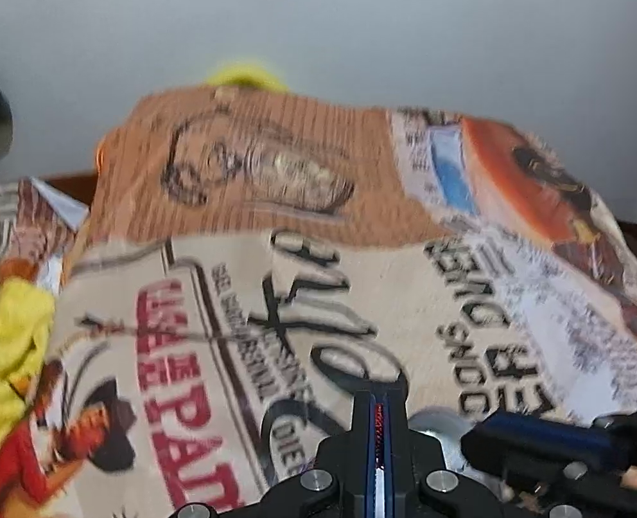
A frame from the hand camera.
Query: Which is at less depth: pixel (589, 35) or pixel (53, 348)?
Result: pixel (53, 348)
Query: Which is at less depth: pixel (587, 469) or pixel (205, 344)?
Result: pixel (587, 469)
Query: Which is at less depth: pixel (253, 509) or pixel (508, 222)?
Result: pixel (253, 509)
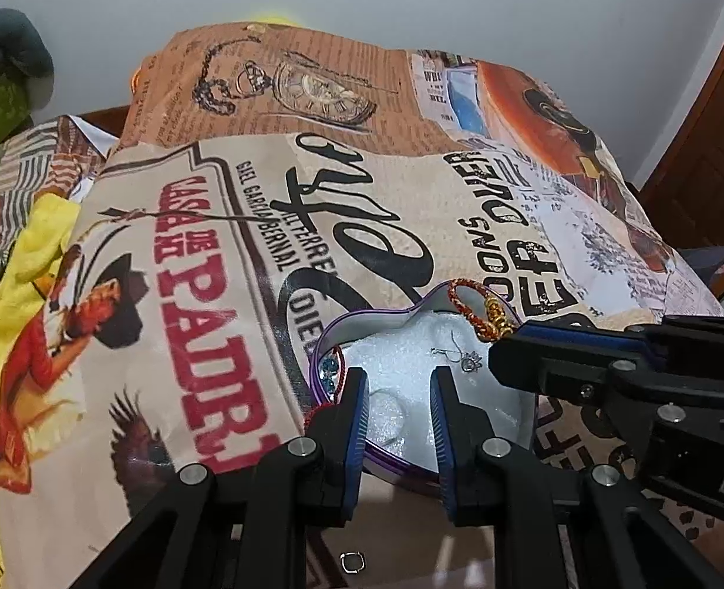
Query: Which is at less depth: pixel (281, 103) or the purple heart-shaped tin located at (320, 374)?
Result: purple heart-shaped tin located at (320, 374)
Query: Which is at less depth: pixel (455, 16) or the small silver pendant located at (468, 360)?
Result: small silver pendant located at (468, 360)
Query: Which is at less depth: pixel (343, 346) or pixel (184, 180)?
Result: pixel (343, 346)
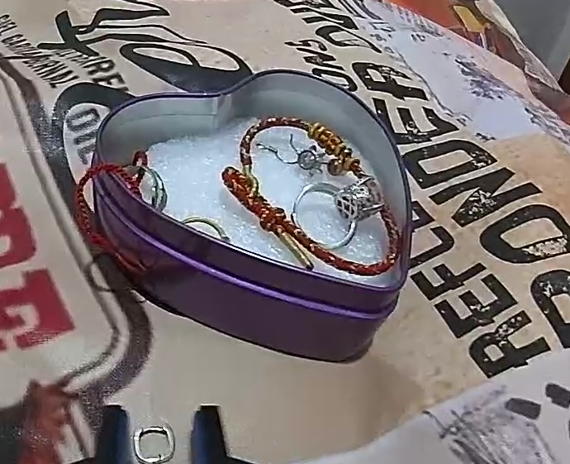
Query: Which is at less depth: the heart tin located at (250, 293) or pixel (435, 59)?
Result: heart tin located at (250, 293)
Query: Which is at less depth: pixel (255, 192) or pixel (379, 131)?
Result: pixel (255, 192)
Query: Which is at less depth: pixel (213, 35) or pixel (215, 98)?
Result: pixel (215, 98)
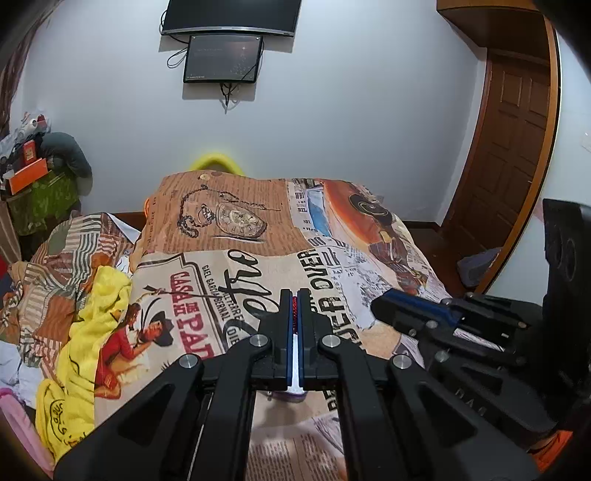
Query: Which is at less depth: the printed bedspread located at (229, 236) or pixel (158, 135)?
Result: printed bedspread located at (229, 236)
Query: Which is at less depth: pixel (346, 186) or pixel (450, 273)?
Result: pixel (346, 186)
Query: Which is at less depth: pixel (428, 138) or pixel (414, 75)?
Result: pixel (414, 75)
